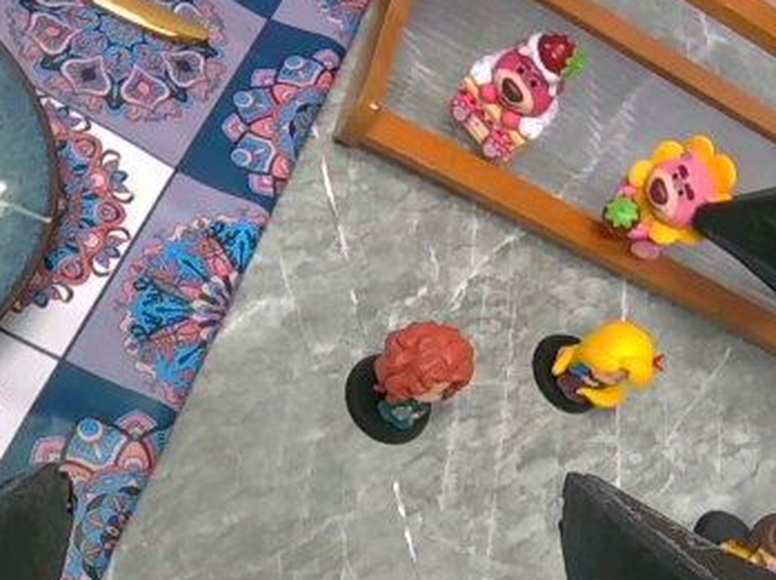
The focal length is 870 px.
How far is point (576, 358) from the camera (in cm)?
45.6
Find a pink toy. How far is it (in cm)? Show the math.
Pixel: (508, 101)
Edges: (467, 131), (575, 45)
Size in pixels = √((575 − 467)² + (131 − 45)²) = 138 px
Physical size ≈ 7.2 cm
Depth = focal length × physical size / size in pixels = 870 × 7.2 / 138 = 45.4 cm
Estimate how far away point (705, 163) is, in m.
0.450
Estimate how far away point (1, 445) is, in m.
0.356
